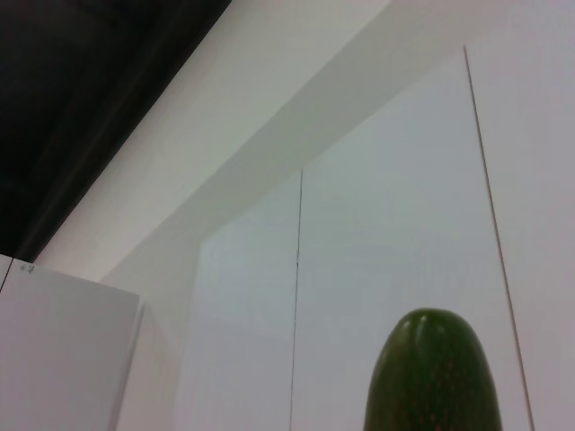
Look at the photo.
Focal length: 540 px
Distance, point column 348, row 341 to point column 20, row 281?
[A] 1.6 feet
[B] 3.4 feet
[B] 3.4 feet

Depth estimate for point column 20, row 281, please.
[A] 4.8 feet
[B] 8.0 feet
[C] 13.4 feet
[A] 4.8 feet

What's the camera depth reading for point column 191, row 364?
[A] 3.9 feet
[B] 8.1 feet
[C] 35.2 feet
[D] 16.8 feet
[A] 3.9 feet

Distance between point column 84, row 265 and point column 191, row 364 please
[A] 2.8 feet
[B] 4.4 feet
[B] 4.4 feet

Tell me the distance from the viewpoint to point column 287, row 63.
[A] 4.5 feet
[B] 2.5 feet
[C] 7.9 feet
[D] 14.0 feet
[A] 4.5 feet

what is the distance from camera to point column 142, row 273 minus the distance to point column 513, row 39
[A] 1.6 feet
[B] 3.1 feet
[B] 3.1 feet

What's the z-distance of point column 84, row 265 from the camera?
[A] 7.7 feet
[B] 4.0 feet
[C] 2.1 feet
[A] 7.7 feet

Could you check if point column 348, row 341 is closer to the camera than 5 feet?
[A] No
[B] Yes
[B] Yes

